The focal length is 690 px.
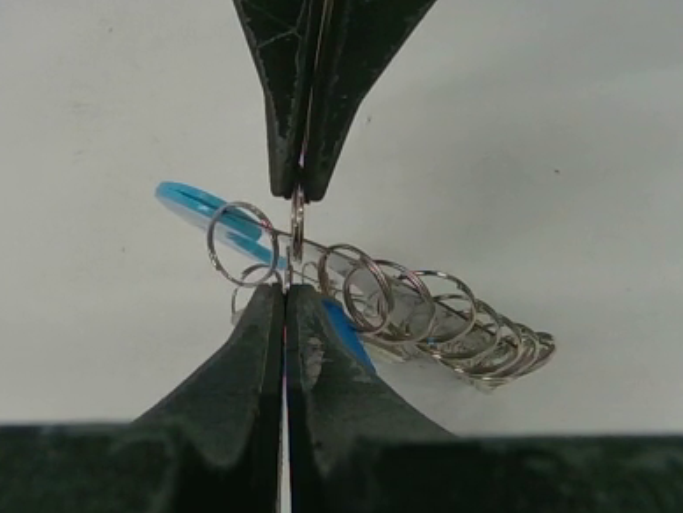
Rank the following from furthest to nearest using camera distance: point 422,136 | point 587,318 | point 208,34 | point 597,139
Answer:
1. point 208,34
2. point 422,136
3. point 597,139
4. point 587,318

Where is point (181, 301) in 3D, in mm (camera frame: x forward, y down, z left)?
(376, 24, 88)

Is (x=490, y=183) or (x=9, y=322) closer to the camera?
(x=490, y=183)

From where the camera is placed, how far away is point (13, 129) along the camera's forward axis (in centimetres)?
53.1

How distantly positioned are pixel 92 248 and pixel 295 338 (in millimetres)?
348

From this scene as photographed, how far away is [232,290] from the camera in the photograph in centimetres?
36.3

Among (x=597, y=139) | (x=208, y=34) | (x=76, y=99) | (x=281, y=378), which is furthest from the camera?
(x=76, y=99)

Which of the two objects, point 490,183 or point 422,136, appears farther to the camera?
point 422,136

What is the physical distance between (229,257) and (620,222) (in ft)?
0.65

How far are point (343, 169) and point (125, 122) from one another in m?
0.19

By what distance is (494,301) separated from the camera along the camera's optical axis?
11.88 inches

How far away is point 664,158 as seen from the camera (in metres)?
0.30

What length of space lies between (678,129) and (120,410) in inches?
11.87

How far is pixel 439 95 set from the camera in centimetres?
36.4

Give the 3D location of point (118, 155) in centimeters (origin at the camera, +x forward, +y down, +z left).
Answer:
(45.7, -6.9, 15.3)

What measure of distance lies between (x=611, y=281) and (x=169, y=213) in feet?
0.82

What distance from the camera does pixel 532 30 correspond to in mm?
358

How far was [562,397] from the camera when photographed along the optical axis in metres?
0.27

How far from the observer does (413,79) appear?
377 mm

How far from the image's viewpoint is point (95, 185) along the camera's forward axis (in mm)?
454

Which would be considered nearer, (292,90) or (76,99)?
(292,90)

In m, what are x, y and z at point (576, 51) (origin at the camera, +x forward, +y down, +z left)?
(0.341, -0.102, -0.116)

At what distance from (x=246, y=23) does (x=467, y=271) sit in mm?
220
